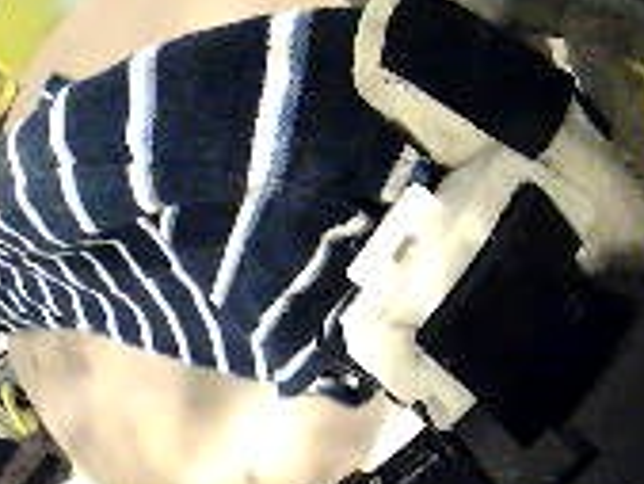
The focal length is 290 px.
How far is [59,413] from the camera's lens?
25.5cm

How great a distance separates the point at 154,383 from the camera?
0.763 ft

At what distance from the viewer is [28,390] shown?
26.9cm

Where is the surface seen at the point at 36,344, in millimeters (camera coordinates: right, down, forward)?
(-413, 128, 266)

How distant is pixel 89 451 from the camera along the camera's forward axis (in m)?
0.243

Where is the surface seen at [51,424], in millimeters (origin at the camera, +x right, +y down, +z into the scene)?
(-422, 272, 257)

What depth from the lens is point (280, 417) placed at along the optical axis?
212 millimetres

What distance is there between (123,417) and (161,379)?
9.4cm

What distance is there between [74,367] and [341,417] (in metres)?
0.338

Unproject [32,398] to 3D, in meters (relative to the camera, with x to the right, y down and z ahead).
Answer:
(-0.473, 0.235, 0.267)

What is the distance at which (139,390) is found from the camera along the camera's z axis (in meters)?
0.235

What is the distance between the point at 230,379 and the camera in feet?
0.727

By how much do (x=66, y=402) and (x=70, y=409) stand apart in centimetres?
1.3

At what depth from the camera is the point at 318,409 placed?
0.209m

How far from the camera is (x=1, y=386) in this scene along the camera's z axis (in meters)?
0.719

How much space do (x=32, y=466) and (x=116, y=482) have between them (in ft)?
4.157
